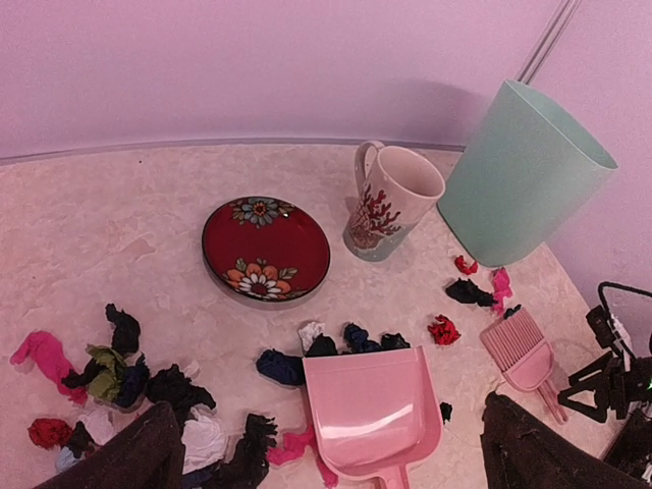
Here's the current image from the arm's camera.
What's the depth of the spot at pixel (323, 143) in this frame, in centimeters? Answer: Roughly 66.3 centimeters from the viewpoint.
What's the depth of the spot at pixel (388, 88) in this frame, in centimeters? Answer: Roughly 63.4 centimeters from the viewpoint.
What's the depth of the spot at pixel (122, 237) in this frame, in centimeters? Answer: Roughly 38.9 centimeters from the viewpoint.
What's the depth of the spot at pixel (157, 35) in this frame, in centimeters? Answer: Roughly 39.3 centimeters from the viewpoint.
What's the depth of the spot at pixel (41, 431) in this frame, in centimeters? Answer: Roughly 21.7 centimeters from the viewpoint.
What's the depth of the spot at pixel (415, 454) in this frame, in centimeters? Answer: Roughly 31.8 centimeters from the viewpoint.
